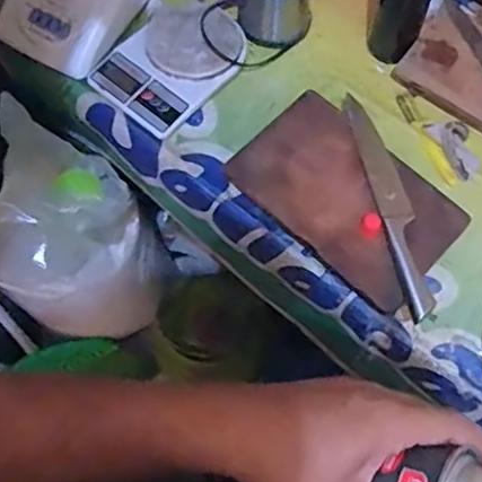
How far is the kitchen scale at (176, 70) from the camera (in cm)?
93.2
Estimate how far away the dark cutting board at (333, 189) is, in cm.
82.4
